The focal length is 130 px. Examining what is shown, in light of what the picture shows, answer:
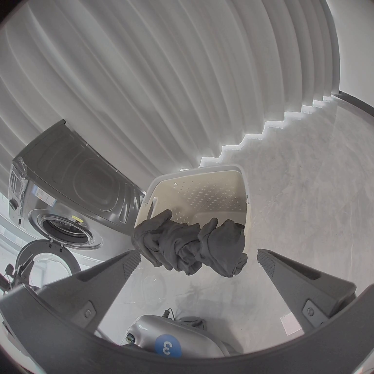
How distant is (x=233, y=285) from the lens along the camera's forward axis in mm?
442

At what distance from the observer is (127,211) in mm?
697

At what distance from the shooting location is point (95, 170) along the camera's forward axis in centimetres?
60.3

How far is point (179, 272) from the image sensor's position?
1.943ft

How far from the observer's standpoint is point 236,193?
0.474m

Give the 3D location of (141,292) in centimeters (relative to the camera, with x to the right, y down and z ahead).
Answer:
(-29.4, 64.4, 61.6)

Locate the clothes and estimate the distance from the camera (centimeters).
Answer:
(189, 241), 32.9 centimeters

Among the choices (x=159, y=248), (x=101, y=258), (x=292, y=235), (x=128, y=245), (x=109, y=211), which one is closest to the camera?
(x=159, y=248)

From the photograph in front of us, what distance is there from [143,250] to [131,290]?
23.54 inches

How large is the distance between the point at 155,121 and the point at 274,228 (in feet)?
2.759

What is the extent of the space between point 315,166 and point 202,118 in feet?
2.370

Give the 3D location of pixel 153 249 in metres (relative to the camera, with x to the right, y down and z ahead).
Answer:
(-0.106, 0.190, 0.361)

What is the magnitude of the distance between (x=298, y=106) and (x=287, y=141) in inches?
15.87

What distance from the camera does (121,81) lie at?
495 mm

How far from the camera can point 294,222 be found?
44.5cm

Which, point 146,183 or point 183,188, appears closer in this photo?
point 183,188

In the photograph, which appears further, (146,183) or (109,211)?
(146,183)

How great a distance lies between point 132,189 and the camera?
2.758ft
